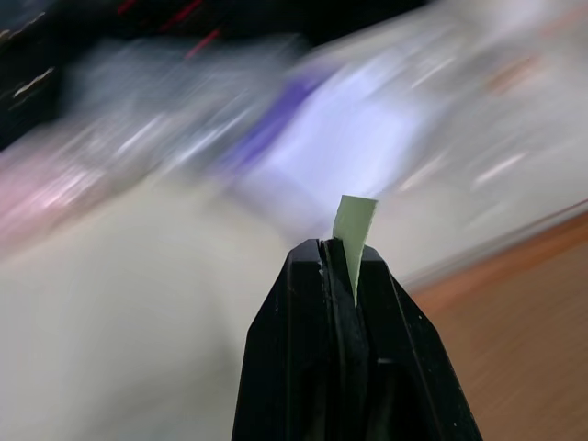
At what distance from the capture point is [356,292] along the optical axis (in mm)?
69

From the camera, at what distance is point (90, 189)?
0.380m

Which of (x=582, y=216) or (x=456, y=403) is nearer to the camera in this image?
(x=456, y=403)

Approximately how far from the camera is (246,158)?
278mm

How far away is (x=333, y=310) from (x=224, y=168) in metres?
0.228

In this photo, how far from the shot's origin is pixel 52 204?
37.2 centimetres

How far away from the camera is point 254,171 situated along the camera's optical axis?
0.273m

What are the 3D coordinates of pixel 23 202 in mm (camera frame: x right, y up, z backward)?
(-277, 20, -366)

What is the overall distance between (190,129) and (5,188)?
20.1 cm

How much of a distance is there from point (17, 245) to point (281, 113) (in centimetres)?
31.8

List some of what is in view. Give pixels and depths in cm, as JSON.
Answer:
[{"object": "green note", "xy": [352, 241], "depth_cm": 7.8}]

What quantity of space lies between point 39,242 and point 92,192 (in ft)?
0.254

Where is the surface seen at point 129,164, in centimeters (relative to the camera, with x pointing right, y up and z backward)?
(-17.1, 6.0, -37.5)

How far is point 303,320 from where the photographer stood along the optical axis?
0.063 meters

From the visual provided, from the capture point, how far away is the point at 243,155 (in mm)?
279

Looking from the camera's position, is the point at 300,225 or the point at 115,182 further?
the point at 115,182

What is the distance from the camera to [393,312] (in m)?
0.065

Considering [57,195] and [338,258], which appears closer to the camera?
[338,258]
